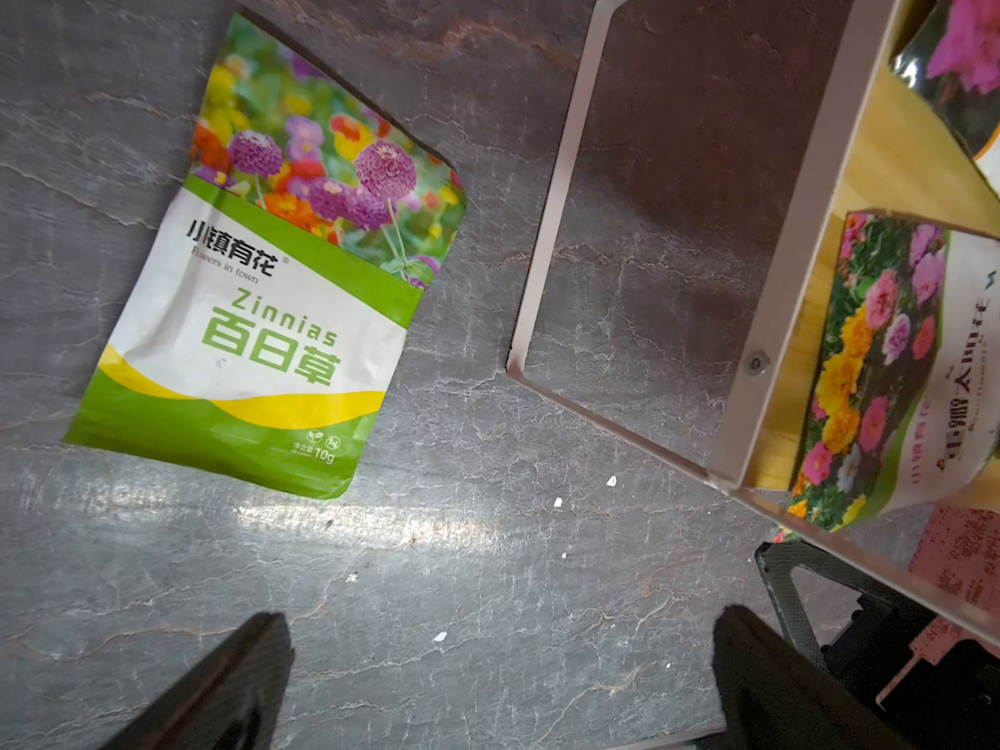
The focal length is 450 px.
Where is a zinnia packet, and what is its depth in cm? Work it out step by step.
Location: (313, 215)
Edge pixels: (207, 469), (355, 97)
Size in the image = sqrt((355 - 207)^2 + (469 - 97)^2) = 400 px
Physical size ≈ 17.3 cm
Depth = focal length * physical size / size in the image = 450 * 17.3 / 400 = 19.5 cm
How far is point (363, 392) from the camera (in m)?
0.235
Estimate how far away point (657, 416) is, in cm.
34.2
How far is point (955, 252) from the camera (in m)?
0.157
